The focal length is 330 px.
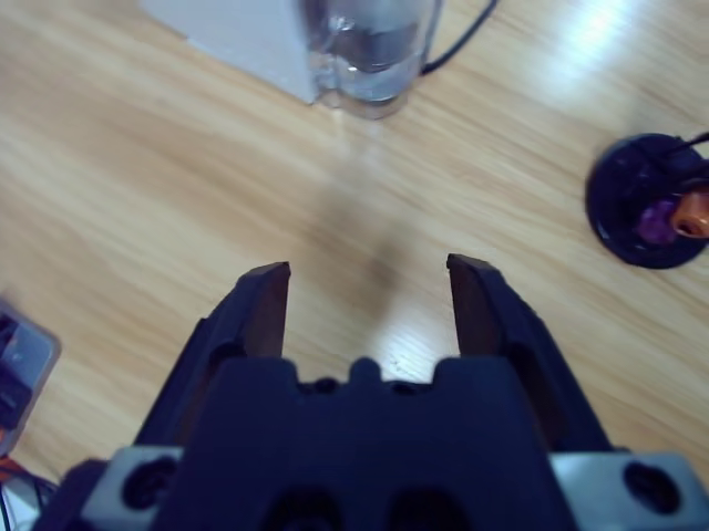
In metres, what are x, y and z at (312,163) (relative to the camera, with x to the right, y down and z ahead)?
(-0.042, -0.097, 0.272)

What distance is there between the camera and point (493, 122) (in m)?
0.271

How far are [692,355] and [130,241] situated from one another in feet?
1.535

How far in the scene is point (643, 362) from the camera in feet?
0.849

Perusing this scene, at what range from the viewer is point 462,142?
27.1 cm

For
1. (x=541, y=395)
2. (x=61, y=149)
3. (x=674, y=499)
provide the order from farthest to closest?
(x=61, y=149), (x=541, y=395), (x=674, y=499)

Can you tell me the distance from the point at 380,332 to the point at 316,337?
0.052m

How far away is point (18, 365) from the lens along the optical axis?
0.258m

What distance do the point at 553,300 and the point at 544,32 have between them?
227 millimetres

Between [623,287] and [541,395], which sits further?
[623,287]

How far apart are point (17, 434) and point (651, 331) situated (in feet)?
1.722

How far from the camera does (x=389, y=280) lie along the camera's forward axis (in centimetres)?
26.5

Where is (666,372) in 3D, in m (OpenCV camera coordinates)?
(0.242, 0.073, 0.258)

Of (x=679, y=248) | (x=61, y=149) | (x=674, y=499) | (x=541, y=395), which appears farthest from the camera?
(x=61, y=149)

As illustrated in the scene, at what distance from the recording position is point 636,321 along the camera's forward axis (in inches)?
10.27

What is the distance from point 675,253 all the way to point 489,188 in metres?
0.152

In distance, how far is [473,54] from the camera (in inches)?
10.80

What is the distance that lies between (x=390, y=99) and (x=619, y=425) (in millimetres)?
312

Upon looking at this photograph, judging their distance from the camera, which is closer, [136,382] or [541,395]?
[541,395]

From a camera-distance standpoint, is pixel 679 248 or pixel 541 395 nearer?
pixel 541 395

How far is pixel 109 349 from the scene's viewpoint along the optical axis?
26.4 centimetres

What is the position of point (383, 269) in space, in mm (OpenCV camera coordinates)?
(16, -9, 266)

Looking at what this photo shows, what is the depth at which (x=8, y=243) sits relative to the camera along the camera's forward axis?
0.888 feet
